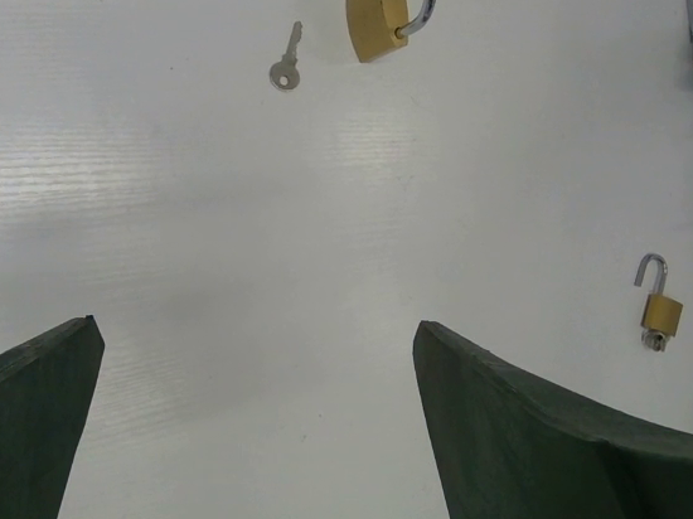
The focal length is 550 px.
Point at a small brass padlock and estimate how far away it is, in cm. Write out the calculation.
Location: (663, 311)
Edges: (653, 253), (665, 346)
Span in the image = √((665 - 653)² + (346 - 253)²) = 94 px
Physical span ≈ 8.5 cm
Depth = focal length × physical span / span in the image = 550 × 8.5 / 94 = 49.7 cm
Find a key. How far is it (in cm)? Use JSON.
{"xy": [285, 76], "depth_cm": 33.3}
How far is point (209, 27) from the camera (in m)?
0.313
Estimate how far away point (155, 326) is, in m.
0.318
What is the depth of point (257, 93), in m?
0.328
